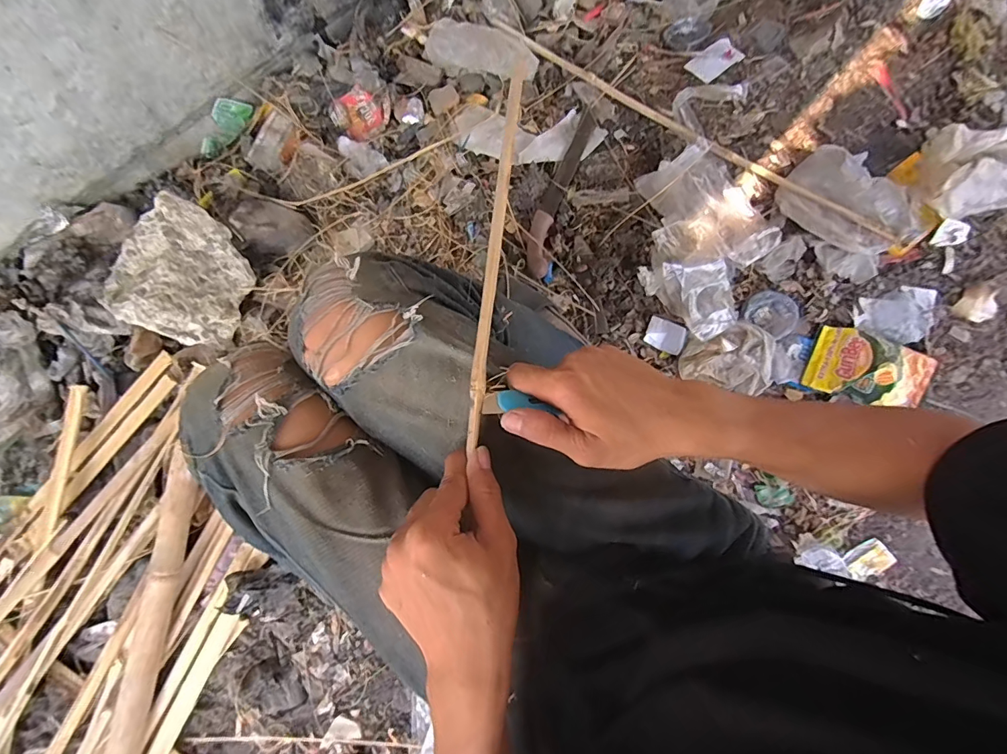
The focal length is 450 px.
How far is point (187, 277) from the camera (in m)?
0.709
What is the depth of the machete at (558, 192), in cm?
86.5
